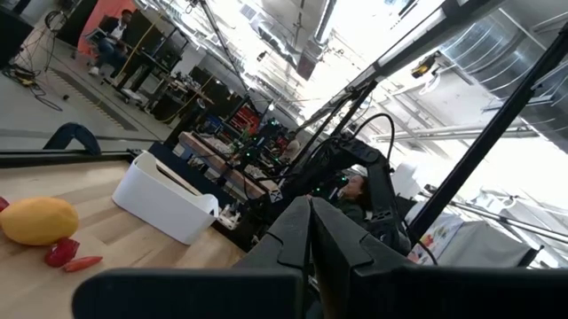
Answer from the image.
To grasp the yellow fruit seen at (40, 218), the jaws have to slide left.
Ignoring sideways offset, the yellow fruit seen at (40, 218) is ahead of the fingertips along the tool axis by 18 cm.
